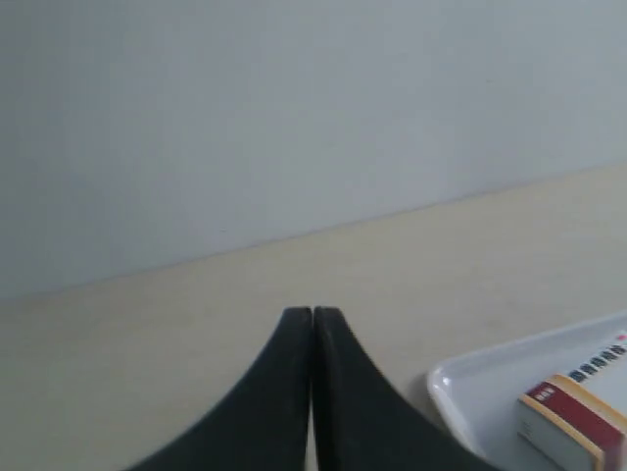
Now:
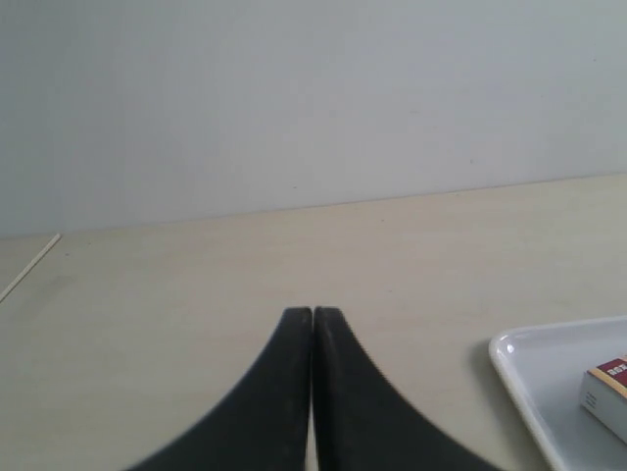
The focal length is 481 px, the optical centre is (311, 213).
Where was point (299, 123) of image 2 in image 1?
[221, 167]
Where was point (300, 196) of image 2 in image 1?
[231, 240]
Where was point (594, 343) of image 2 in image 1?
[523, 364]
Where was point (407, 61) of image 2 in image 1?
[321, 99]
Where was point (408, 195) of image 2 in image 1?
[339, 227]
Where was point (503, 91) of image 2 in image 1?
[415, 120]
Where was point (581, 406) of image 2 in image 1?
[518, 434]
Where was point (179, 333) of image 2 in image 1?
[108, 410]
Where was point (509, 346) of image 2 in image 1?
[445, 379]
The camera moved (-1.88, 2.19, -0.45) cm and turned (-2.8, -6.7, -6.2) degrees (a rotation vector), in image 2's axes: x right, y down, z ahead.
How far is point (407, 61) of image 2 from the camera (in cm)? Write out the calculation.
In image 1: (321, 99)
Lens distortion: small
Without the rotation = (321, 99) rotated by (2.8, 6.7, 6.2) degrees = (392, 77)
Disparity in y = 77 - 61 = 16 px
Pixels from centre = 77 - 213 = -136 px
Depth = (focal length * move down - pixels from centre * move ahead) / disparity = (481 * 2.19 - (-136) * (-0.45)) / 16 = (1053.39 - 61.2) / 16 = 992.19 / 16 = 62.0 cm
